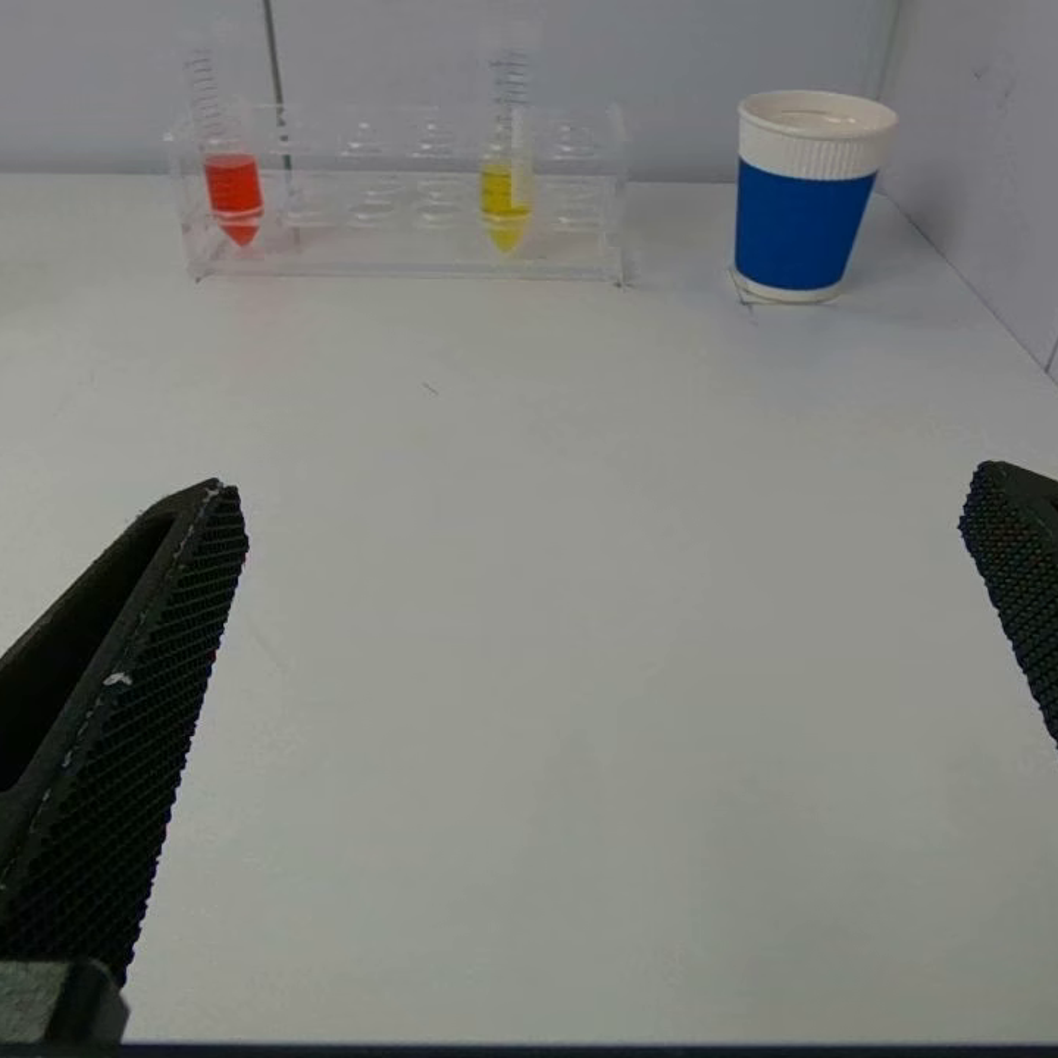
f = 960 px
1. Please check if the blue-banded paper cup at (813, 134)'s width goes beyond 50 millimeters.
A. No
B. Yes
B.
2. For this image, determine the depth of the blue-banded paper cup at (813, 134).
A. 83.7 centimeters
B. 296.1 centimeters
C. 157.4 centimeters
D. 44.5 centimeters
D.
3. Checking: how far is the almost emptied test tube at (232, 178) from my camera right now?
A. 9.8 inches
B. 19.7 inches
B.
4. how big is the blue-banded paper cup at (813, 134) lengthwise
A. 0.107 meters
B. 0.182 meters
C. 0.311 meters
A.
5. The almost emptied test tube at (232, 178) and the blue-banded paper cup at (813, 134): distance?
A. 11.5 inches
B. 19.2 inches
A.
